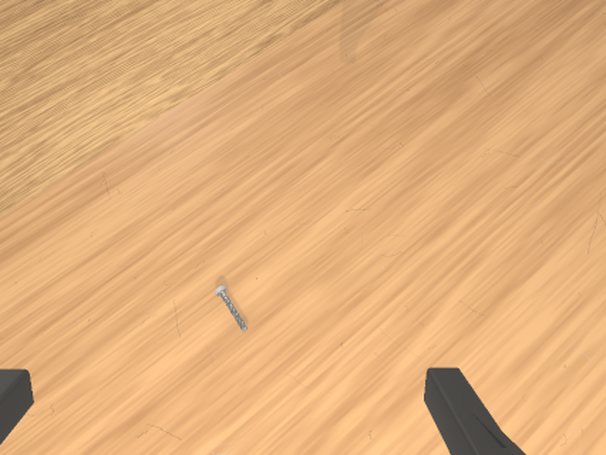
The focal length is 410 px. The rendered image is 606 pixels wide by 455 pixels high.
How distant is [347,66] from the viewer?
0.33 metres

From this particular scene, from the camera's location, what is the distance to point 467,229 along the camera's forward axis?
27.2cm

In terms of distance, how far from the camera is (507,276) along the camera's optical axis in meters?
0.26

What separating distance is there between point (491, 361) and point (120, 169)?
27.9cm

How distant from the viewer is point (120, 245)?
10.95 inches

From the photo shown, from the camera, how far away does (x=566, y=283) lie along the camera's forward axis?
256 millimetres

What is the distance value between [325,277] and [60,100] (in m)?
1.59

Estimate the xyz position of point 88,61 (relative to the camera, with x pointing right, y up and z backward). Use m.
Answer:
(-0.847, 0.658, -1.525)

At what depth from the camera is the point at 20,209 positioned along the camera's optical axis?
0.959 feet

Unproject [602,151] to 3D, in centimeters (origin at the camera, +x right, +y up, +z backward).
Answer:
(20.7, 5.4, -29.0)

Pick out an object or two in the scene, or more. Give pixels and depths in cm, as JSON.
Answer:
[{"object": "bolt", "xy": [231, 306], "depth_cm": 25.4}]

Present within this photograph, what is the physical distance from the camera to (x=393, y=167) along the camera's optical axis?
0.29 meters

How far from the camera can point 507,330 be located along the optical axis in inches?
9.75
